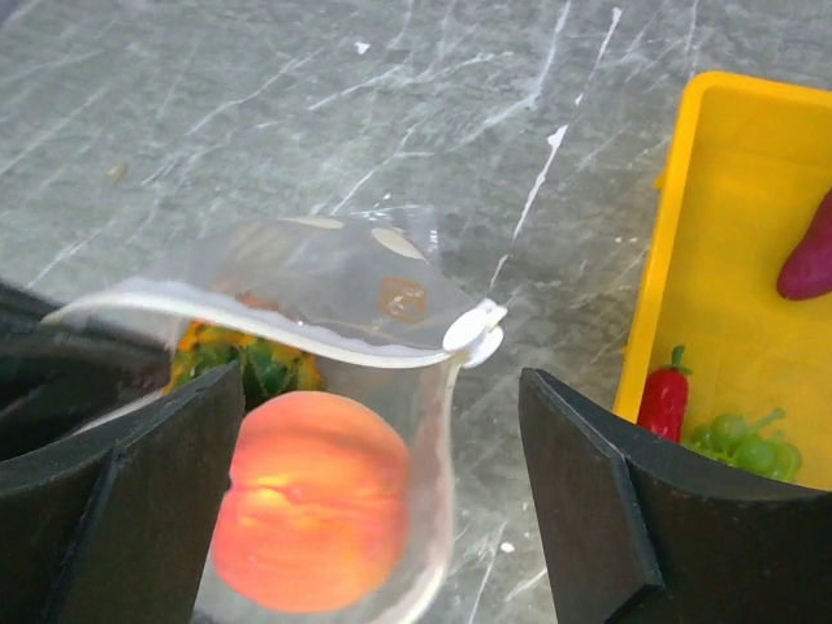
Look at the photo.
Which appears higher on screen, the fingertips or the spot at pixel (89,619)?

the fingertips

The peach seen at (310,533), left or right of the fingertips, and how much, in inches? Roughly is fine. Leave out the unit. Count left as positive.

1

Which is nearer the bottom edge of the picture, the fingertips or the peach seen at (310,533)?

the peach seen at (310,533)

